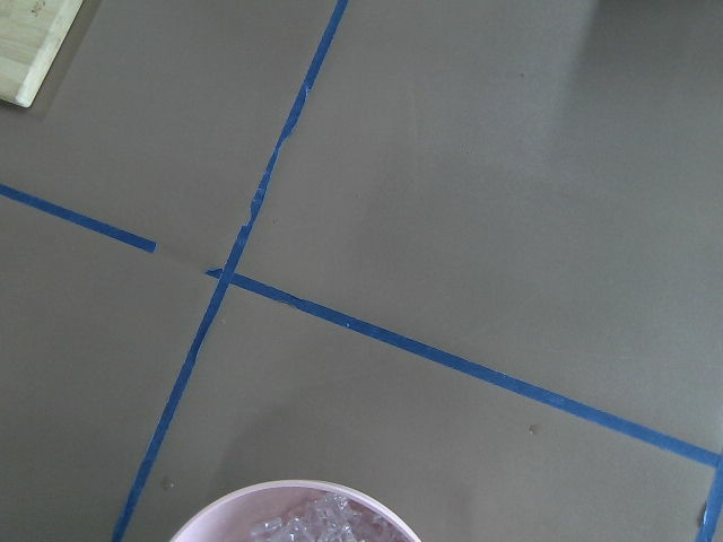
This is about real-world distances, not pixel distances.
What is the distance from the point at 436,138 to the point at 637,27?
0.19 metres

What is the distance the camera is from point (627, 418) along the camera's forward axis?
15.00 inches

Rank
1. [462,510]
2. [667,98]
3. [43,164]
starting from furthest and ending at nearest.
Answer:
[43,164]
[667,98]
[462,510]

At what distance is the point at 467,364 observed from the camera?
40.4 cm

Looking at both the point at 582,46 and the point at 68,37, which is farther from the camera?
the point at 68,37

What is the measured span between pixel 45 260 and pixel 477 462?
41.2 centimetres

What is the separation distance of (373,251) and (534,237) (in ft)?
0.42

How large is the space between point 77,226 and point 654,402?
0.50m

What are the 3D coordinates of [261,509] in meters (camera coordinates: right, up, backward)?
(-0.071, -0.170, -0.368)

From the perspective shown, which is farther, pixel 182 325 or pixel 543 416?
pixel 182 325

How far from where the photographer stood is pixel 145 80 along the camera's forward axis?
1.609 ft

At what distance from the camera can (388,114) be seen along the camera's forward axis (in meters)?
0.45

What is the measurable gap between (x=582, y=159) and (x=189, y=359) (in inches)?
14.21

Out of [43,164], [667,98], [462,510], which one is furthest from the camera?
[43,164]

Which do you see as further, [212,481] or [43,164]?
[43,164]

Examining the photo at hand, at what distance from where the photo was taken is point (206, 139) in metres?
0.47

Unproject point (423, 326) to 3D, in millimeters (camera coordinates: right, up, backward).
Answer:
(48, -46, -414)

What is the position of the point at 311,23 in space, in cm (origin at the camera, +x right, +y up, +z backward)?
(-4.7, 22.4, -47.5)

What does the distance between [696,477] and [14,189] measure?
0.62 meters

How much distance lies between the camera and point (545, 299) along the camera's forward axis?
1.325 ft

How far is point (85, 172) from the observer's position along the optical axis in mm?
483

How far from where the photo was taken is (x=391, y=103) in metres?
0.45

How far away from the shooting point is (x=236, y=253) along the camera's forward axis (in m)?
0.45
